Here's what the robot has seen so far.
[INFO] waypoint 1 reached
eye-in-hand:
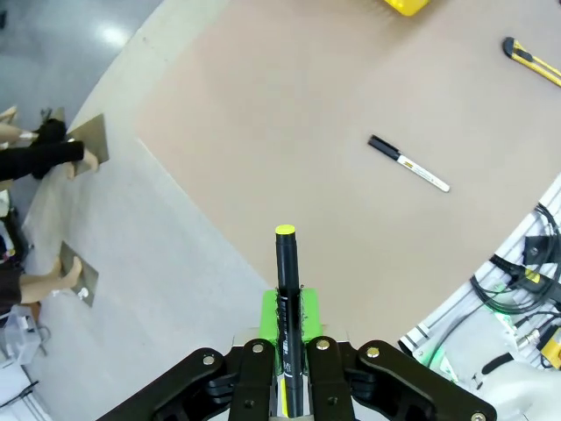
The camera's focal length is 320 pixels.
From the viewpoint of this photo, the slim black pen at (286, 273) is 14 cm away.
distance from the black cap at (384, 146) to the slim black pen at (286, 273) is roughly 34 cm
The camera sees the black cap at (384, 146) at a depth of 42 cm.
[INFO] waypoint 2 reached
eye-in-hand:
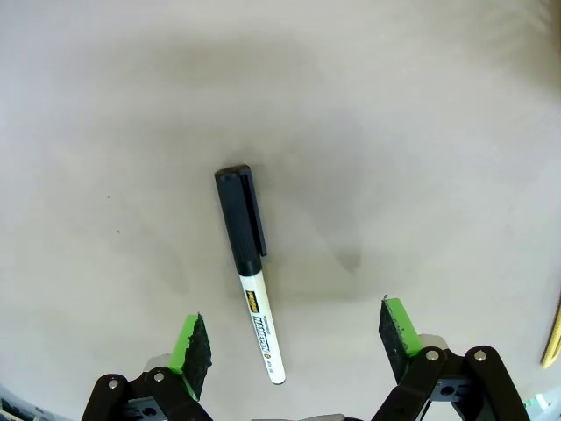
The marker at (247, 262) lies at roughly 14 cm from the camera.
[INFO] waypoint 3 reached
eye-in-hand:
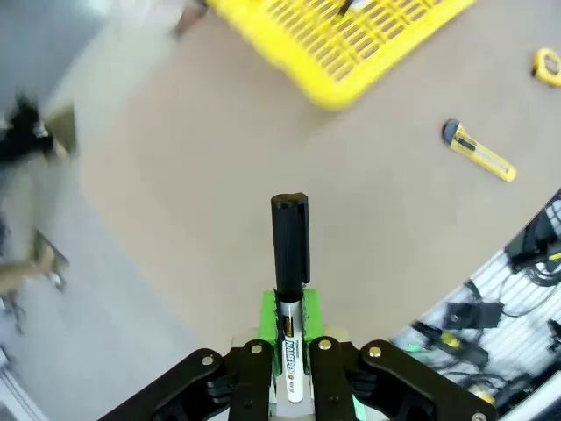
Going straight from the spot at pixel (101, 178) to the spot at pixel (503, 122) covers 69 cm.
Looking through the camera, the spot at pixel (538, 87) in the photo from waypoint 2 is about 13 cm away.
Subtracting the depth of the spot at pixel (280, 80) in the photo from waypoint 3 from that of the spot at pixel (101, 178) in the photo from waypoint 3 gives 8 cm.
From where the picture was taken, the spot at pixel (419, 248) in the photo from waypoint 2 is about 16 cm away.
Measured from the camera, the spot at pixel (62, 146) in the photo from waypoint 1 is 142 cm away.
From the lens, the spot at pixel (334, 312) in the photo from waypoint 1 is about 47 cm away.
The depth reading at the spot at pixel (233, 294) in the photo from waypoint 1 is 148 cm.
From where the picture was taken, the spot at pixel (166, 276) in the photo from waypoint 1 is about 155 cm away.
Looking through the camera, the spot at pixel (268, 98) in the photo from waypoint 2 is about 13 cm away.
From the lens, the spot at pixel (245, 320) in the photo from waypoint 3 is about 52 cm away.
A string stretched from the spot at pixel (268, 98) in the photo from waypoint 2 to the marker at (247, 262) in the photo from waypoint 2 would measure 7 cm.
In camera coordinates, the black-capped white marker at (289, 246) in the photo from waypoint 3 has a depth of 13 cm.
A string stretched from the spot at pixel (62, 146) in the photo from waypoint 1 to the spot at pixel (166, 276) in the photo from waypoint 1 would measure 92 cm.
